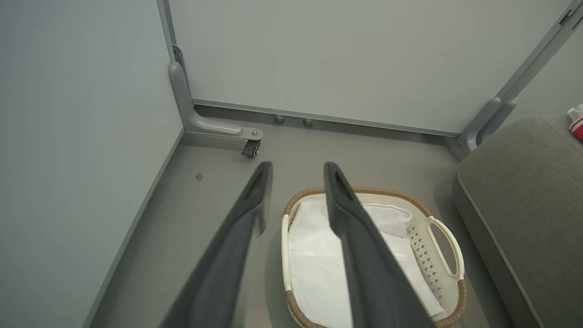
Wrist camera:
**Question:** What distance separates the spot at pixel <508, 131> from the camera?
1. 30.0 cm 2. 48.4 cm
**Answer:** 2.

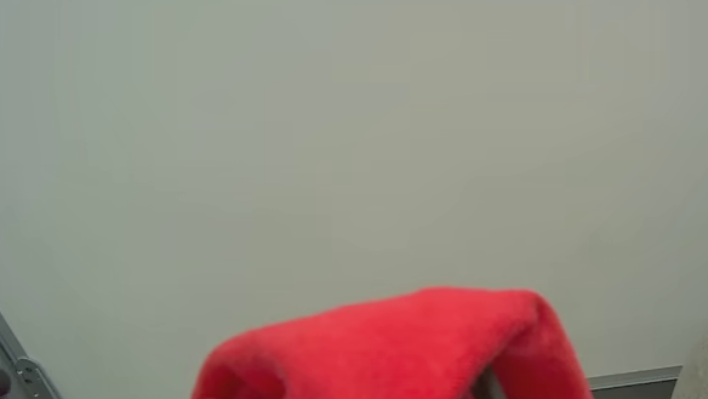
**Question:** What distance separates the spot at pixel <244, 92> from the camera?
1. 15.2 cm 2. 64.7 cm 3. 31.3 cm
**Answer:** 2.

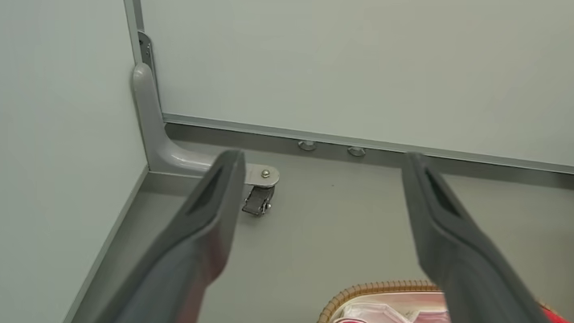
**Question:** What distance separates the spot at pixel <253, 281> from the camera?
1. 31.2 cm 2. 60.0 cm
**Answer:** 2.

